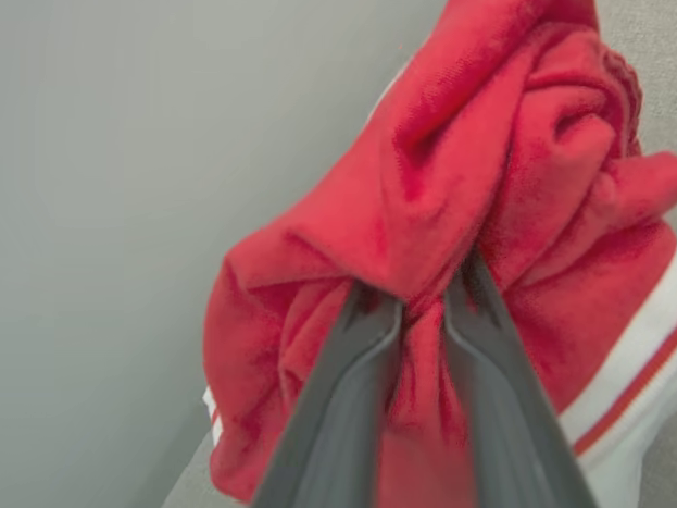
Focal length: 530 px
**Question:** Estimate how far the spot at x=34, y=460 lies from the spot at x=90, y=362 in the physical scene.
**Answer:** approx. 8.7 cm

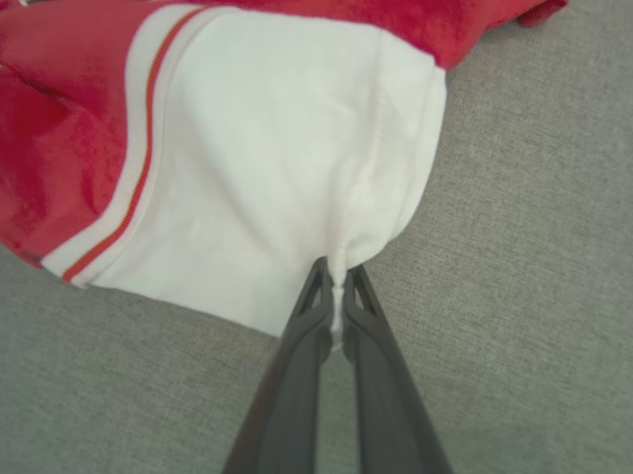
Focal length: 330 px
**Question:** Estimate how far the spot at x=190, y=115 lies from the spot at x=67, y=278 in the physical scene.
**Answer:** approx. 7.6 cm

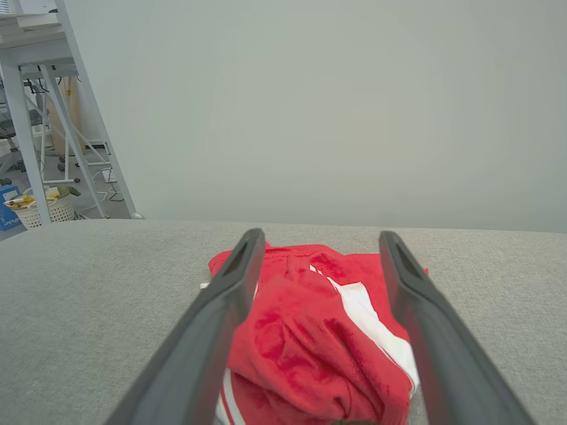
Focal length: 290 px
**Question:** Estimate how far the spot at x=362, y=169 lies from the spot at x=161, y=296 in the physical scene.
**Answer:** approx. 45.9 cm

